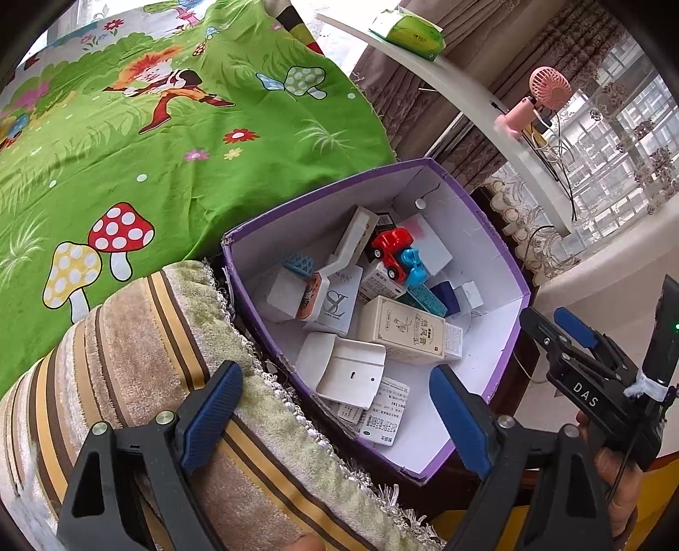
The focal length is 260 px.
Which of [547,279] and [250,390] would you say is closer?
[250,390]

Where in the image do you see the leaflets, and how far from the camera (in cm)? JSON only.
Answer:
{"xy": [384, 409], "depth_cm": 24.2}

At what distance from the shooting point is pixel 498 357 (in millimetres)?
249

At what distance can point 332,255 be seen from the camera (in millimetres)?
297

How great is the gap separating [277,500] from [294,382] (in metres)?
0.082

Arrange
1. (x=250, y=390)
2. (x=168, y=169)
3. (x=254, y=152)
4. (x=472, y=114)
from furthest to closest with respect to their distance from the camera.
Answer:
(x=472, y=114) > (x=254, y=152) > (x=168, y=169) > (x=250, y=390)

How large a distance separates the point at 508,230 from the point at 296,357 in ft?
5.089

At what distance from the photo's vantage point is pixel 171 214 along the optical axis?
166mm

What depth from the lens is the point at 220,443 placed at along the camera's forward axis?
0.078 meters

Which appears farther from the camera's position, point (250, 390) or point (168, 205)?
point (168, 205)

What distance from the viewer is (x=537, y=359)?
1133 millimetres

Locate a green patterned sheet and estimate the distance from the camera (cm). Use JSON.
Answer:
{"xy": [149, 140], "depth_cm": 18.0}

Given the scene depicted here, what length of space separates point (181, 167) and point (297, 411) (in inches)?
8.43

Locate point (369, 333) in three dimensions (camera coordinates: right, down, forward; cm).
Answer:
(3.5, 4.0, 26.0)

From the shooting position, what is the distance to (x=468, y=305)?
33.9cm

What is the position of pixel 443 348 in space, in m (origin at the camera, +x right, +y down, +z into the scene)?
(0.125, 0.064, 0.280)

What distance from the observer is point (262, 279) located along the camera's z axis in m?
0.246

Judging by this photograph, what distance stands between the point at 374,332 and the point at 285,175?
17.0 centimetres

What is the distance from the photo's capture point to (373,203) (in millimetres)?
332
